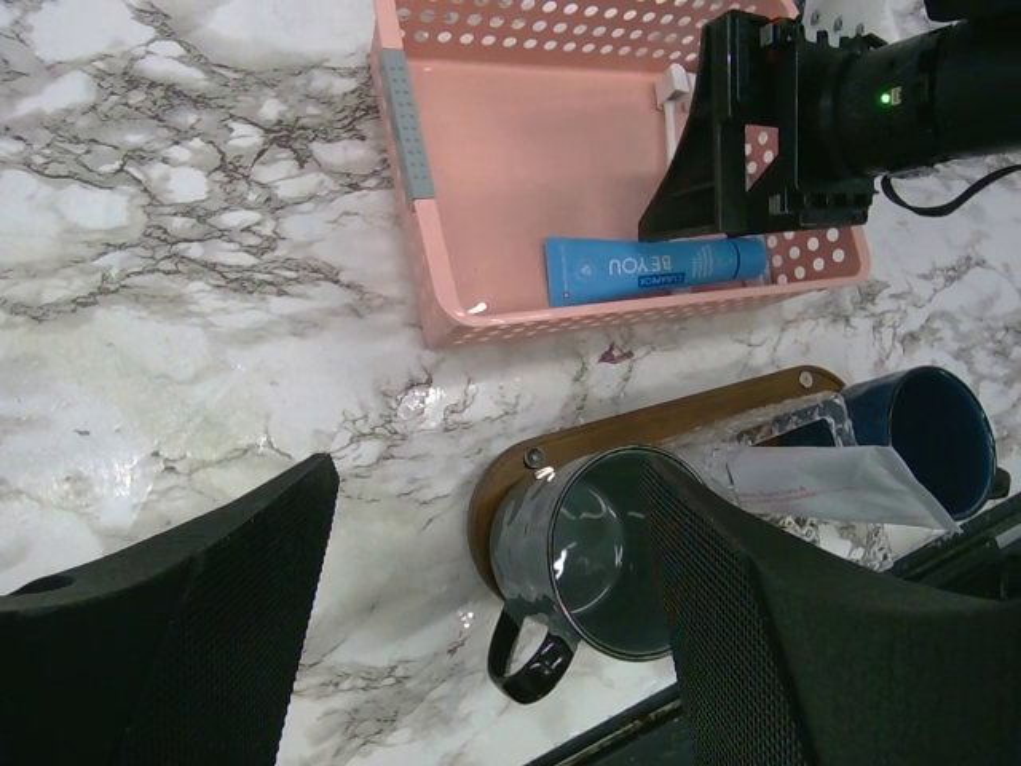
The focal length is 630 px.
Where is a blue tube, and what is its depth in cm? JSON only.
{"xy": [586, 270], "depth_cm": 40.1}
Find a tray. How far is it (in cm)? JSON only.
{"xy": [658, 423], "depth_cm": 38.7}
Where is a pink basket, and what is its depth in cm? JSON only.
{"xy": [522, 120], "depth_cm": 42.1}
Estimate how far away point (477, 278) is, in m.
0.387
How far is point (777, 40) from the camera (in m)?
0.293
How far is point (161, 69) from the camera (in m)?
0.342
